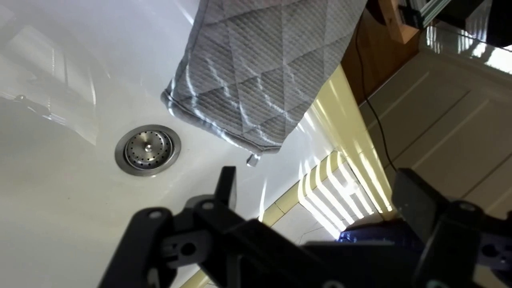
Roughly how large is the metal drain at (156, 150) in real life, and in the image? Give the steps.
Actual size ≈ 10.8 cm
Edges: (115, 150), (180, 150)
Size in pixels = 180 − 115 = 65 px
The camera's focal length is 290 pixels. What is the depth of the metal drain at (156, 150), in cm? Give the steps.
Depth = focal length × actual size / size in pixels = 290 × 10.8 / 65 = 48.2 cm
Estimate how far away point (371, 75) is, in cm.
169.3
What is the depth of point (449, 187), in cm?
144.3
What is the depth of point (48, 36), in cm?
35.4
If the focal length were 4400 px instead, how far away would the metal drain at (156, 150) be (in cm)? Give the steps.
Depth = focal length × actual size / size in pixels = 4400 × 10.8 / 65 = 731.1 cm
